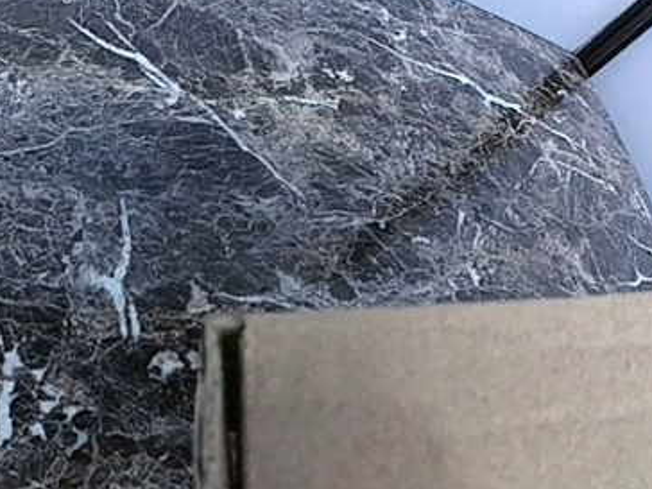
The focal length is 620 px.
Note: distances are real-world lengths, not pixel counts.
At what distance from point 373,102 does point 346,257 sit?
14.0 centimetres

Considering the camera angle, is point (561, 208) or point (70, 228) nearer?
point (70, 228)

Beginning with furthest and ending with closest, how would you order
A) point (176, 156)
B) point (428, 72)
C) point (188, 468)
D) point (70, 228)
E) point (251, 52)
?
point (428, 72) → point (251, 52) → point (176, 156) → point (70, 228) → point (188, 468)

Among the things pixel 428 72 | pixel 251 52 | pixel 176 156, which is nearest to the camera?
pixel 176 156

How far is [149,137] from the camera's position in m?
0.31

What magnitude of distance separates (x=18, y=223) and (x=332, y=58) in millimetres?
263

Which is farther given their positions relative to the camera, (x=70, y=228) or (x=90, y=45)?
(x=90, y=45)

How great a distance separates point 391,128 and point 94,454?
297 mm

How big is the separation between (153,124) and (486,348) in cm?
28.2

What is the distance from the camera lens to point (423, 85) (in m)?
0.48

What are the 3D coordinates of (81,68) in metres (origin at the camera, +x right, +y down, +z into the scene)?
(-0.129, -0.096, 0.304)

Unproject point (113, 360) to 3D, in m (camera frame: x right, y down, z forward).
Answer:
(-0.088, 0.049, 0.242)

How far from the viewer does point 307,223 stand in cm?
33.9

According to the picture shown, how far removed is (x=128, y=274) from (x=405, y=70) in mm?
303

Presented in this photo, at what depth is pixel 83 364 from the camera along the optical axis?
0.768 feet

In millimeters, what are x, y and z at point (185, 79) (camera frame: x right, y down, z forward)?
(-80, -96, 341)

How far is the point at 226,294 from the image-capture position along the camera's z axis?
28.9 centimetres

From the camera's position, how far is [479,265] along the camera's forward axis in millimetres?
409

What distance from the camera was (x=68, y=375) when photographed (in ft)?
0.75

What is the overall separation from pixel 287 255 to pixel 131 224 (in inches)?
3.31

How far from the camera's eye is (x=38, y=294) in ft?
0.78

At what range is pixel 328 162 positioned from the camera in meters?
0.37

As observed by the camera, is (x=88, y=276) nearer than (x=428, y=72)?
Yes
